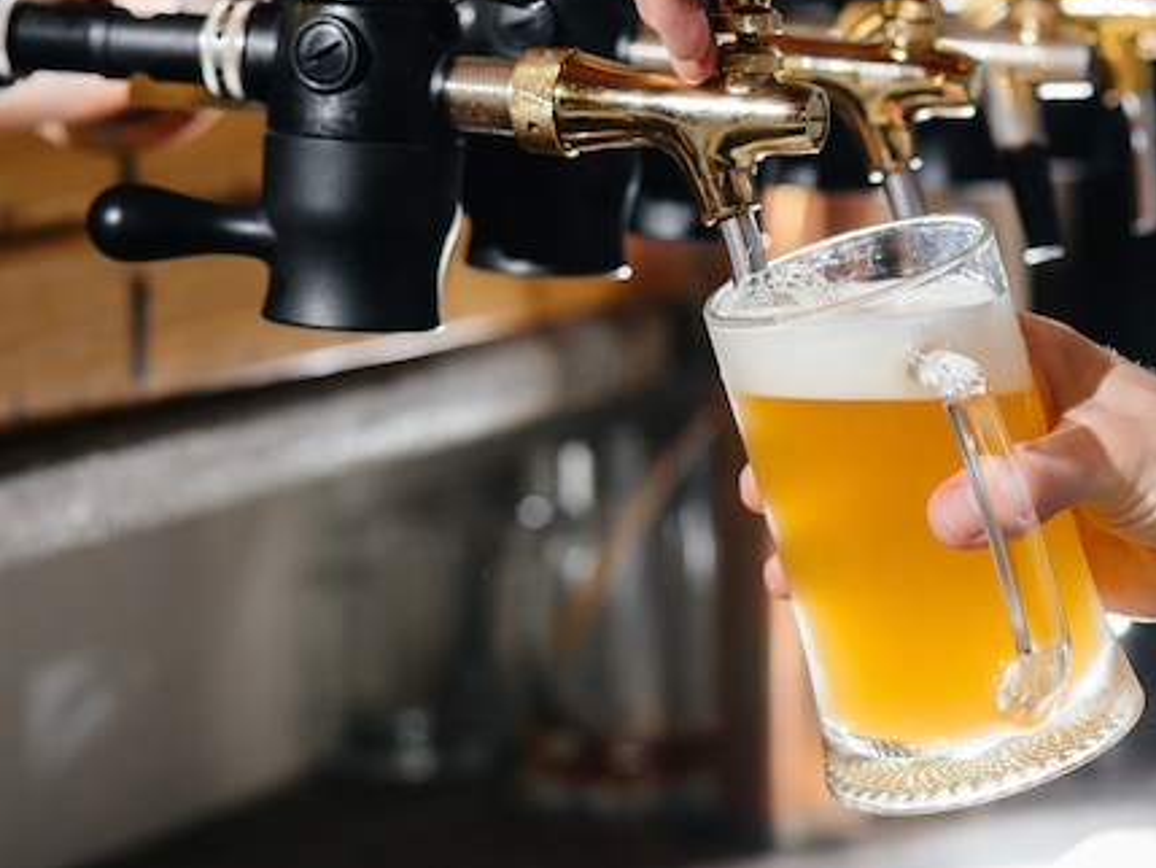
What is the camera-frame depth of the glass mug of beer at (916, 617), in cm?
90.6
